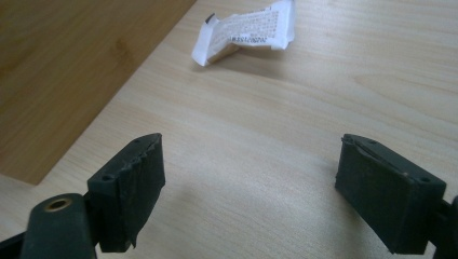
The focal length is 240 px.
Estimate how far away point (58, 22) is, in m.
0.104
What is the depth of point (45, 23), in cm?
10.0
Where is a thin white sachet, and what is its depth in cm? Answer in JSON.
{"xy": [256, 29], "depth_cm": 13.2}
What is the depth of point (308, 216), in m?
0.099
